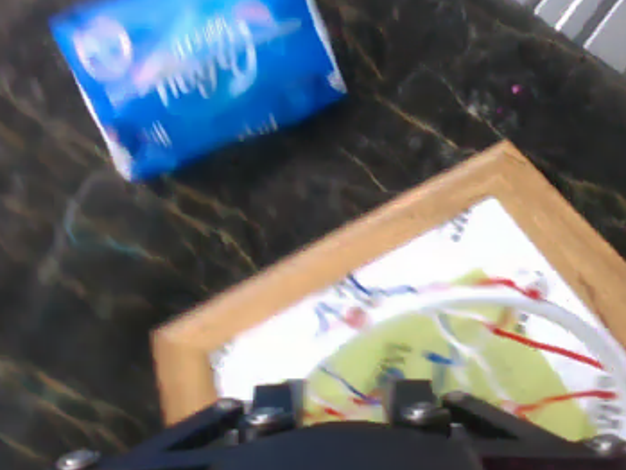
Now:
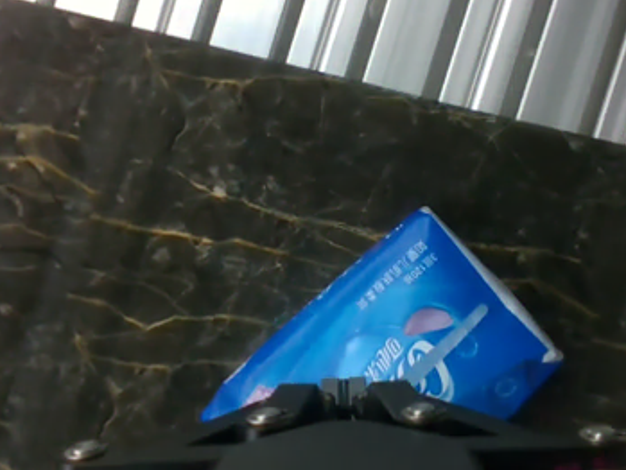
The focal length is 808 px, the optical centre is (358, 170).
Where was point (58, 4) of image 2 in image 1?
out of view
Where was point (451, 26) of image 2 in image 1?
out of view
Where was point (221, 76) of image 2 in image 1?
out of view
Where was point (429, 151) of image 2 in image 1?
out of view
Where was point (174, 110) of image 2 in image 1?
out of view
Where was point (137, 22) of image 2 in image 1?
out of view
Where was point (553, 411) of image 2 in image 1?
[325, 136]
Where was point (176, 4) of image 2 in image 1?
out of view
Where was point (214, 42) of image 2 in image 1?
out of view
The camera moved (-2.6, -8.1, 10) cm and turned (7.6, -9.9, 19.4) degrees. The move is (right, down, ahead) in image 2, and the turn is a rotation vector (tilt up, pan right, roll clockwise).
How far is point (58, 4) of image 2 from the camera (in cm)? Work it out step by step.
Match in image 1: out of view, so can't triangulate
Depth ≈ 40.9 cm
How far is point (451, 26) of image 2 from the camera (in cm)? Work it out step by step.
Match in image 1: out of view, so can't triangulate
Depth ≈ 40.6 cm
